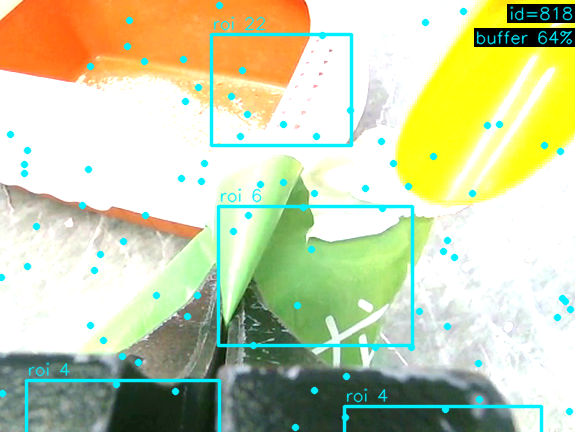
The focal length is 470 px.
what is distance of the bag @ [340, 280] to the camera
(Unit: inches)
It's 6.9 in away.
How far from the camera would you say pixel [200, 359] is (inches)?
The camera is 3.0 in from pixel [200, 359].
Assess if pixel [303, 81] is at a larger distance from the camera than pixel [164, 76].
no
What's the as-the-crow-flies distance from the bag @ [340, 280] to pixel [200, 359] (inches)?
4.1 in or so.
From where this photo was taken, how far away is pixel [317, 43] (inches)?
Looks like 16.5 in.
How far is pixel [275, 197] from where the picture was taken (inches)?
The camera is 4.7 in from pixel [275, 197].
